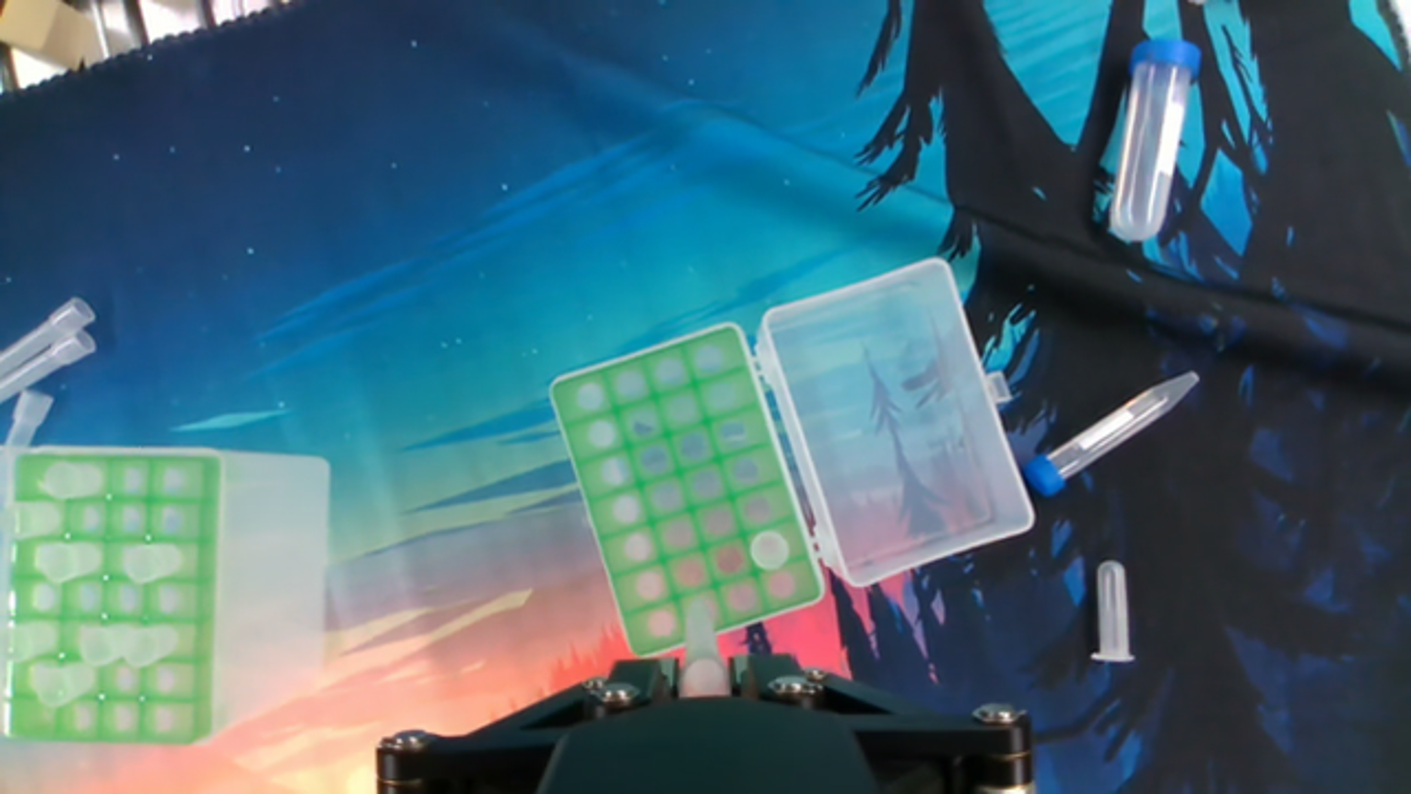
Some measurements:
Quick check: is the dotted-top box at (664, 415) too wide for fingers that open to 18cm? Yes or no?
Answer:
No.
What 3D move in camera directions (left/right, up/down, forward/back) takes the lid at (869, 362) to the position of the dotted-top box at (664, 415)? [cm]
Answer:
10.7cm to the left, 2.9cm down, 13.1cm back.
